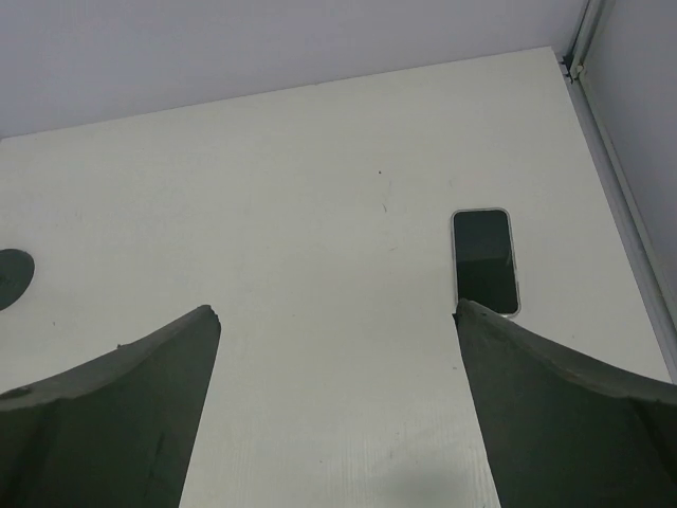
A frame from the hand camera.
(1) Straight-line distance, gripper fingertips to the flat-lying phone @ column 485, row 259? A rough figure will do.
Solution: 16 inches
